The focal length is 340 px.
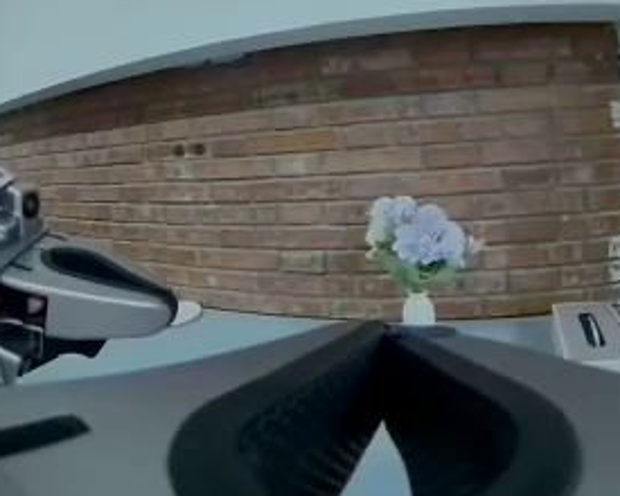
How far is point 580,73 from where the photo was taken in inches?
19.98

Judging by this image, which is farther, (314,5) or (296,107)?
(296,107)

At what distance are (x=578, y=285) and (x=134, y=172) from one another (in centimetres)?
121.5

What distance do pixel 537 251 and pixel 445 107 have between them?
0.38m

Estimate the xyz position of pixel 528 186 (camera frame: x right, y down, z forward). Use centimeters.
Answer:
(46.1, -11.4, 61.8)

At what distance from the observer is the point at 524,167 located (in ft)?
2.01

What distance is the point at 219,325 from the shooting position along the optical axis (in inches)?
34.95

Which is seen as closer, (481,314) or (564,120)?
(564,120)

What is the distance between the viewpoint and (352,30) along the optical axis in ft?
1.92

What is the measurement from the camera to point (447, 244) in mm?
526

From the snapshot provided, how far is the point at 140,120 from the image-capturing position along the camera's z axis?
36.80 inches

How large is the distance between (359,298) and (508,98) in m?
0.57

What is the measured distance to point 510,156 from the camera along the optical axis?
61.6 cm

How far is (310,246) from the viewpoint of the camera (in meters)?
0.83

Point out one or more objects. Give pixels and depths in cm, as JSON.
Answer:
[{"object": "small white box", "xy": [591, 332], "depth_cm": 47.1}]

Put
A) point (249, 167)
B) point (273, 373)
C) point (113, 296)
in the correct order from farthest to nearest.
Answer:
point (249, 167), point (113, 296), point (273, 373)

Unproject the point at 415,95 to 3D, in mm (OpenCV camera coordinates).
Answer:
(222, -323, 652)

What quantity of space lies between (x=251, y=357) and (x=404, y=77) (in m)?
0.72
